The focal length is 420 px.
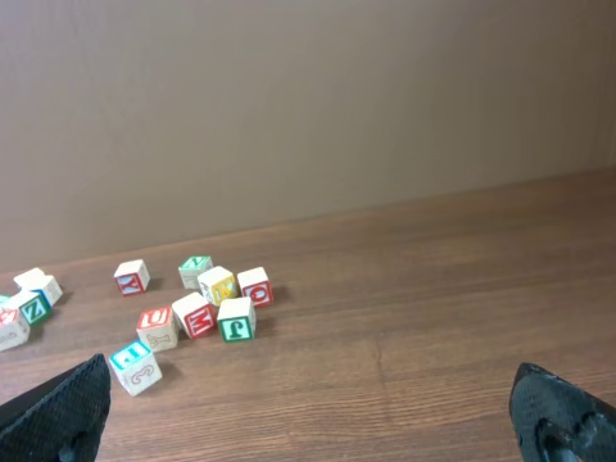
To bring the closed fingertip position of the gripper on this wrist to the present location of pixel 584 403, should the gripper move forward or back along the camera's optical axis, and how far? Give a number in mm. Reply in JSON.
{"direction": "back", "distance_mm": 23}

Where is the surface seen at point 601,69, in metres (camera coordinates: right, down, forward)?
(0.405, -0.223, 0.567)

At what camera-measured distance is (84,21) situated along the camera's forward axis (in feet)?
1.637

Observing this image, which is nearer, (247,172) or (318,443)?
(318,443)

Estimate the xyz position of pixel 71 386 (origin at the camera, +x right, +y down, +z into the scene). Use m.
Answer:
(-0.046, 0.030, 0.081)

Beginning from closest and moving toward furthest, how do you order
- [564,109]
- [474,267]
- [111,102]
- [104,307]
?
[474,267] → [104,307] → [111,102] → [564,109]

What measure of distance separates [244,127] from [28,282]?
0.343 m

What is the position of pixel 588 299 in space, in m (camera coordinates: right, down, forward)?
(0.255, 0.062, 0.375)

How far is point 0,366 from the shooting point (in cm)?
43.0

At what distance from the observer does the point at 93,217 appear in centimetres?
61.4

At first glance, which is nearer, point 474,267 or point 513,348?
point 513,348

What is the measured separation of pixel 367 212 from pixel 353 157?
0.278 ft

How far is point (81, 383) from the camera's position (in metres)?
0.085

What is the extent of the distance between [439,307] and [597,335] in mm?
128

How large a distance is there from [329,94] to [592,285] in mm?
376

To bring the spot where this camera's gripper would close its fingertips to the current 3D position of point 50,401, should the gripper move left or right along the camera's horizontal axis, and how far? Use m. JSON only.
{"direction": "left", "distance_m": 0.047}

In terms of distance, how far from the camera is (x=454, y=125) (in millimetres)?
588

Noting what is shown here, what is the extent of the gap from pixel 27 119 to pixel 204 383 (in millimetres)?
436

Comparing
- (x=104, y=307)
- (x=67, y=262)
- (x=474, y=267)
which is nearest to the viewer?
(x=474, y=267)

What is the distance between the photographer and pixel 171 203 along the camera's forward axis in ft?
2.010

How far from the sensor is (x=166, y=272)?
0.556m

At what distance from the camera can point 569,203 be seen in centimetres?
54.4

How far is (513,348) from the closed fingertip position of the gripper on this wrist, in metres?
0.303

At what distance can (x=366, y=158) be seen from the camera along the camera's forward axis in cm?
60.1

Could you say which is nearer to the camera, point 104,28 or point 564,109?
point 104,28

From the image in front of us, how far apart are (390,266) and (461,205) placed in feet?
0.604

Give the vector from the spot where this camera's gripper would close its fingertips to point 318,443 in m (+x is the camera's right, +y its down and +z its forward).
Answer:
(0.007, 0.115, 0.197)
